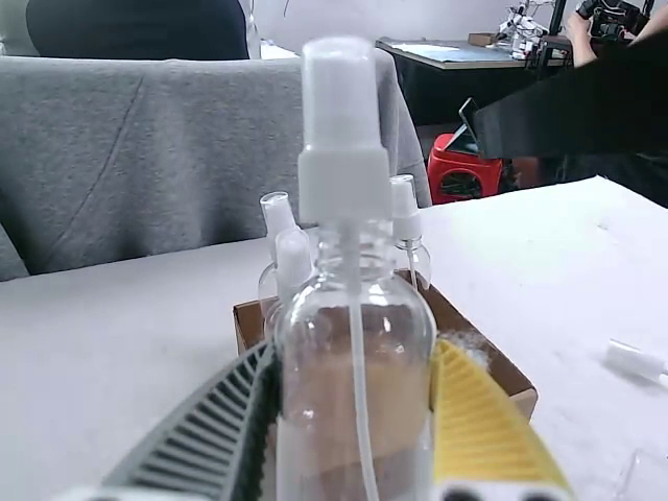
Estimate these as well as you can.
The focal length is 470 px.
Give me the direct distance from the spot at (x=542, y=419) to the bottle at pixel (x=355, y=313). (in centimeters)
28.0 cm

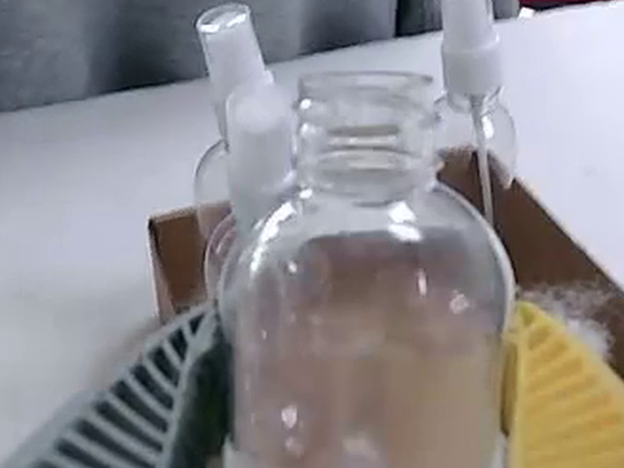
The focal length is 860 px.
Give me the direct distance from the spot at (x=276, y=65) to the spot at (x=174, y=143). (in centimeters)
10.9 cm

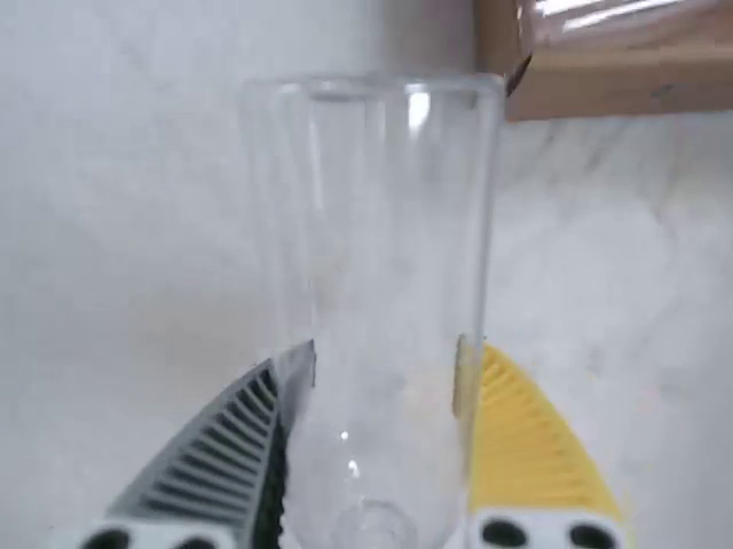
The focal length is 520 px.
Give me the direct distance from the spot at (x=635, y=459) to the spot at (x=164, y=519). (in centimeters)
18.4 cm

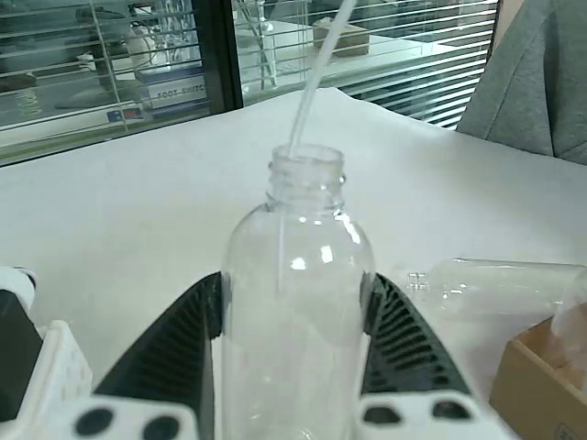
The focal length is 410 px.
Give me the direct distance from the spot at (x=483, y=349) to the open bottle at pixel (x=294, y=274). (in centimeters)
20.8 cm

